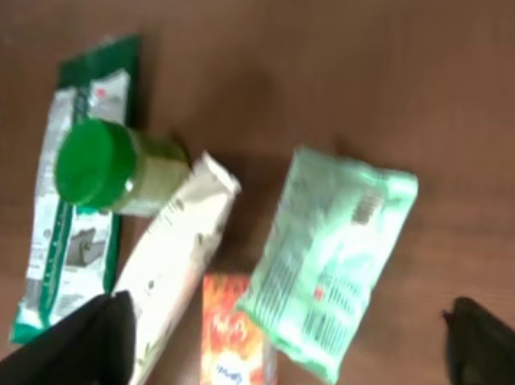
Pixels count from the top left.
> Is it untrue that the teal packet near (x=345, y=198) is not left of the orange plastic packet near (x=238, y=352)?
no
> Which is nearer the left edge of the frame, the teal packet near (x=345, y=198) or the orange plastic packet near (x=238, y=352)?
the orange plastic packet
